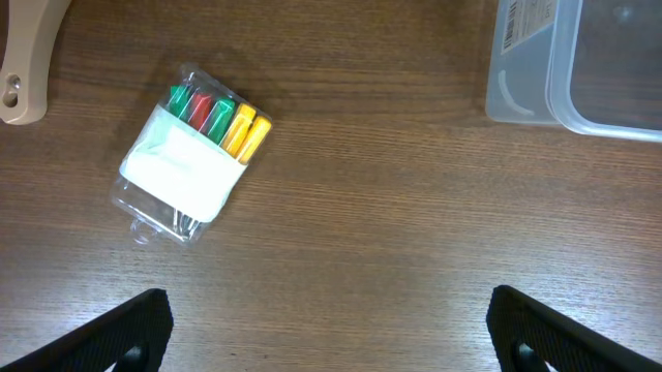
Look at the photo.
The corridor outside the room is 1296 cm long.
<question>Looking at this photo, is the container located at (527,78) or point (400,204) farther from where the picture was taken?</question>
<answer>point (400,204)</answer>
<question>I'd like to know the distance between point (475,99) and point (344,88). I need it in meters. Just the number.</question>
<answer>0.094</answer>
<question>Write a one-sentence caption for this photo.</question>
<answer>A pack of colorful-handled tools and a clear plastic bin sit on a wooden table beneath an open gripper.</answer>
<question>Say how far the container located at (527,78) is from point (84,172). I need it in meters. Just the number.</question>
<answer>0.304</answer>
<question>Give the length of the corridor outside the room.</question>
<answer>1296 cm</answer>
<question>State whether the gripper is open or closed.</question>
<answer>Open</answer>
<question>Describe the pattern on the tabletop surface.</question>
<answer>Brown wood grain</answer>
